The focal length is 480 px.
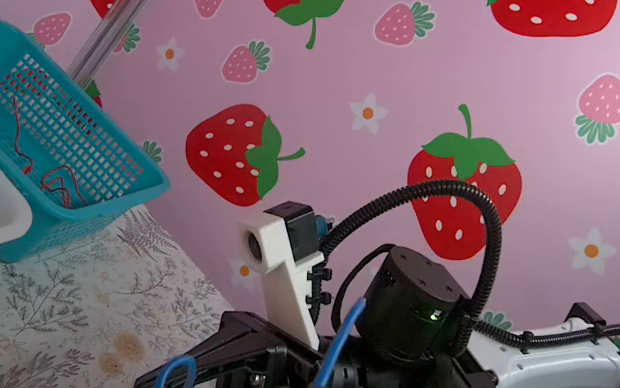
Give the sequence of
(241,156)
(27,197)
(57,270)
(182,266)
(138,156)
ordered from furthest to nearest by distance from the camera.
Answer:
(241,156), (182,266), (138,156), (57,270), (27,197)

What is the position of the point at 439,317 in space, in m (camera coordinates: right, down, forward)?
(0.089, 0.077, 0.340)

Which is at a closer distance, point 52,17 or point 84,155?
point 84,155

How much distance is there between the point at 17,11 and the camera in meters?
0.723

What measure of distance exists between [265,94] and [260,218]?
0.551 m

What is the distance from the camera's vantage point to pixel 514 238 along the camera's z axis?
0.749 meters

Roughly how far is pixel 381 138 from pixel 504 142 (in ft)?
0.627

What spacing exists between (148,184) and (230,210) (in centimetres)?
19.1

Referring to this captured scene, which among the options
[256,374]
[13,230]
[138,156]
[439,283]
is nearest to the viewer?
[256,374]

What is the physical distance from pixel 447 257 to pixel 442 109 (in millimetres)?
221

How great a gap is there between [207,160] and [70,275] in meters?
0.336

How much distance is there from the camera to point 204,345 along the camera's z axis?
314 millimetres

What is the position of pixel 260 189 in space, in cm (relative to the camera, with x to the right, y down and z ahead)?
(-8.8, -1.1, 84.6)

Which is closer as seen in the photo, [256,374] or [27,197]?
[256,374]

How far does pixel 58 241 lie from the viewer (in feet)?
1.864

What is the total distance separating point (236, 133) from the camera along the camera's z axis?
85.0cm

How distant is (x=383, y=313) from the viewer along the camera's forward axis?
13.83 inches

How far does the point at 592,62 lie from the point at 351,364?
1.975 feet

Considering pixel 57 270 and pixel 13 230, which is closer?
pixel 13 230

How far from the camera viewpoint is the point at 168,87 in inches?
34.59

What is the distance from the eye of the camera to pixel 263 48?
0.828 m

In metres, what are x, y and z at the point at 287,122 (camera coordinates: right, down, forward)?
(-0.041, -0.119, 0.825)

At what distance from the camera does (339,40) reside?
0.792 meters
